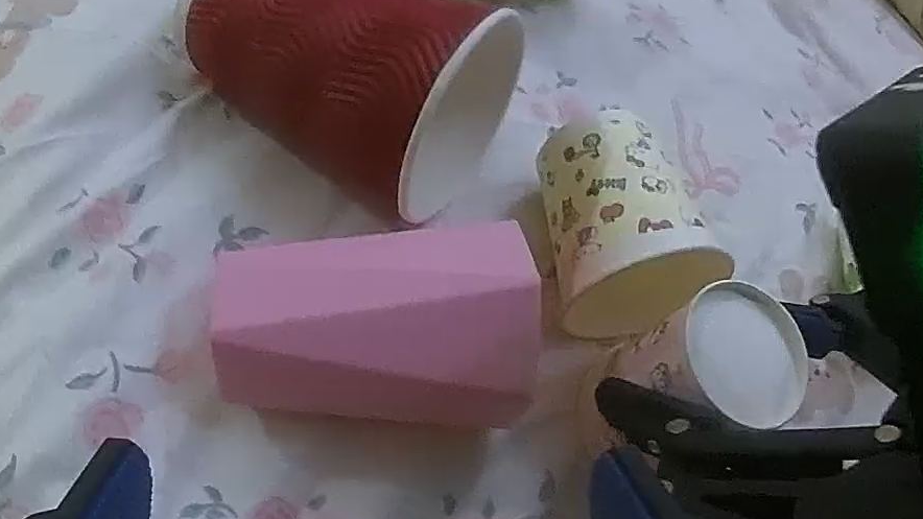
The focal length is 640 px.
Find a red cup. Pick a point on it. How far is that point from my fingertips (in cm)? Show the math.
Where the fingertips would meet: at (366, 448), depth ~ 13.1 cm
Red cup: at (384, 83), depth ~ 19.8 cm
Ahead = object depth - fingertip depth = 19.8 - 13.1 = 6.7 cm
Right of the fingertips ~ 0.6 cm
Down from the fingertips ~ -9.8 cm
Distance = sqrt(ahead**2 + right**2 + down**2) = sqrt(6.7**2 + 0.6**2 + (-9.8)**2) = 11.9 cm
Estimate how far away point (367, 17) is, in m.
0.205
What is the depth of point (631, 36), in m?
0.317
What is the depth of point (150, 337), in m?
0.211
